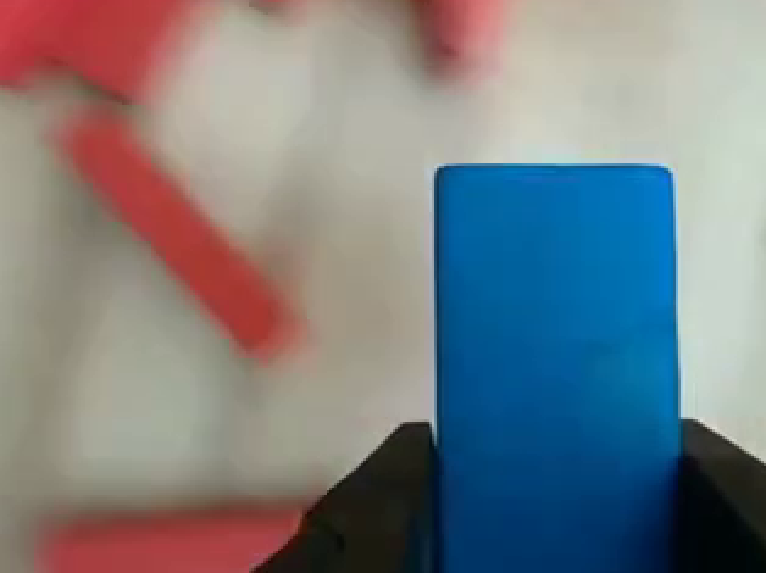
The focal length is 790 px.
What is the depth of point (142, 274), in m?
0.210
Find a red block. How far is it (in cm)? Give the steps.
Pixel: (211, 269)
Edge pixels: (76, 121), (282, 345)
Apparent size = sqrt((282 - 76)**2 + (345 - 121)**2) = 304 px
Real size ~ 7.3 cm
Distance = focal length * real size / apparent size = 790 * 7.3 / 304 = 19.0 cm
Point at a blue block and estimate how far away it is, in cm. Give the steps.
Pixel: (557, 354)
Edge pixels: (437, 418), (676, 415)
Apparent size = sqrt((676 - 437)**2 + (418 - 415)**2) = 239 px
Real size ~ 2.7 cm
Distance = focal length * real size / apparent size = 790 * 2.7 / 239 = 8.9 cm
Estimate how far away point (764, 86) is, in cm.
23.6
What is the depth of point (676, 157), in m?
0.233
